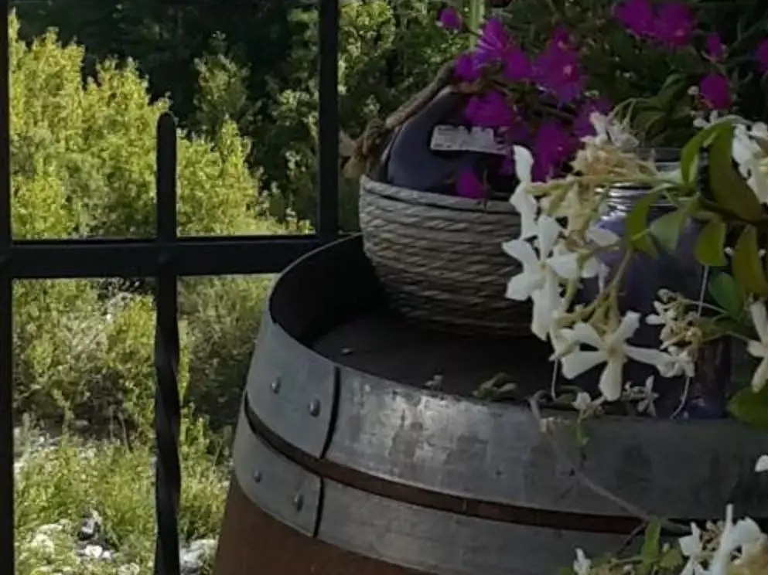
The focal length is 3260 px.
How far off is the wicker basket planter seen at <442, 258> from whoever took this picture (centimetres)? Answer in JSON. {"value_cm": 298.2}
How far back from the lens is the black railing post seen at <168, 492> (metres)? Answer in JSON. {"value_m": 3.199}
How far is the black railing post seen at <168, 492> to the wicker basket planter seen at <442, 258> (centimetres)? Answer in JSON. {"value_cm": 44.0}
